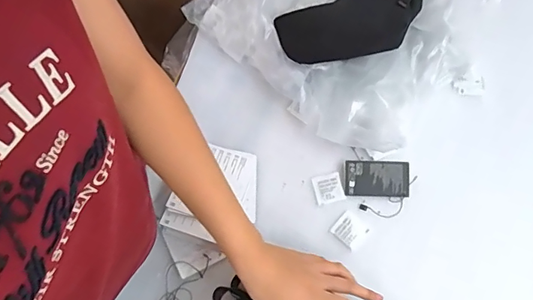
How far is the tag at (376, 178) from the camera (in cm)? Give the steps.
Edge pixels: (344, 178), (409, 181)
Real span ≈ 9.1 cm
Span in pixels = √((409 - 344)² + (181 - 178)²) = 65 px
Focal length ≈ 450 px
Depth = focal length × real span / span in pixels = 450 × 9.1 / 65 = 63.0 cm
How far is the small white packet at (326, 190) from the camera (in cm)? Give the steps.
Edge pixels: (314, 192), (342, 185)
Real span ≈ 4.0 cm
Span in pixels = √((342 - 314)² + (192 - 185)²) = 29 px
Depth = focal length × real span / span in pixels = 450 × 4.0 / 29 = 62.1 cm
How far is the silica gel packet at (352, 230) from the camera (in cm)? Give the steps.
Edge pixels: (337, 219), (363, 242)
Real span ≈ 4.7 cm
Span in pixels = √((363 - 337)² + (242 - 219)²) = 35 px
Depth = focal length × real span / span in pixels = 450 × 4.7 / 35 = 60.4 cm
